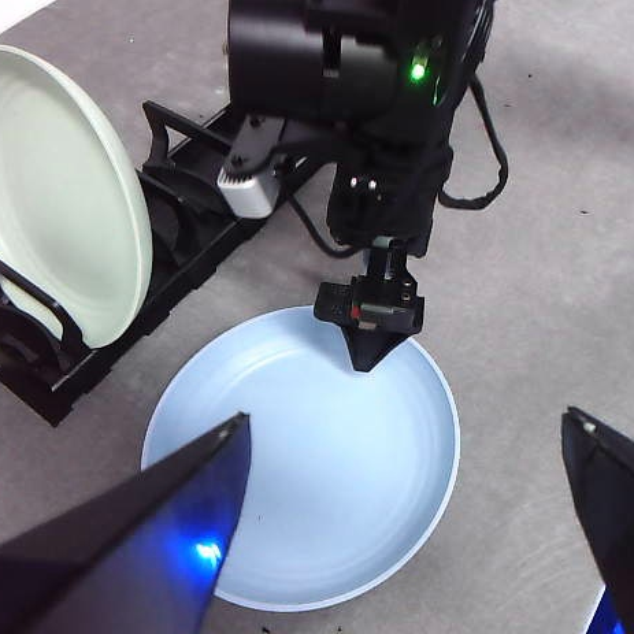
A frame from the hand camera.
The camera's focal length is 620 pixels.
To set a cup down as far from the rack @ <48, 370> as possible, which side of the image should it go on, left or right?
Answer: right
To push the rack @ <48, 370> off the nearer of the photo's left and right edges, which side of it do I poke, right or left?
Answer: right
